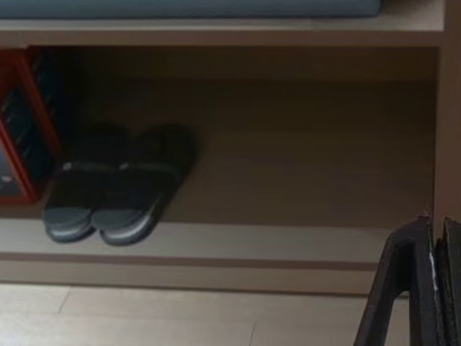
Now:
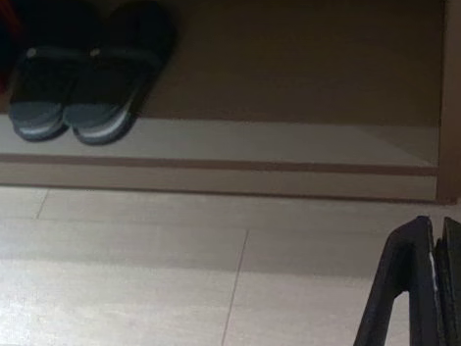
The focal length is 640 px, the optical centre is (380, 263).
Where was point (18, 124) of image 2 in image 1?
[50, 227]
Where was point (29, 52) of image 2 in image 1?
[65, 165]
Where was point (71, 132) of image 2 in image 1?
[97, 234]
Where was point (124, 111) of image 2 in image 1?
[146, 215]
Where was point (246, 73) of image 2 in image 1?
[258, 184]
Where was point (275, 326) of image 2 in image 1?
out of view
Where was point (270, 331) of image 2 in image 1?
out of view
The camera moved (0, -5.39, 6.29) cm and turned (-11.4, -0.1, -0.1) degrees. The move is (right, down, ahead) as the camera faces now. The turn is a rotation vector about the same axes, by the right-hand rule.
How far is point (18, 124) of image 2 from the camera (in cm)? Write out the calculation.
In image 1: (50, 227)
Lens distortion: small
Corrected for the turn = (50, 227) rotated by (11.4, 0.1, 0.1) degrees = (41, 96)
Parallax in y = 96 - 124 = -28 px
Pixels from centre = 96 - 263 = -167 px
Depth = (focal length × move down - pixels from centre × move ahead) / parallax = (640 × (-5.39) - (-167) × 6.29) / (-28) = (-3449.6 - (-1050.43)) / (-28) = -2399.17 / (-28) = 85.7 cm
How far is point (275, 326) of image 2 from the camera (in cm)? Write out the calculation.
In image 1: out of view, so can't triangulate
Depth by eye ≈ 80.4 cm
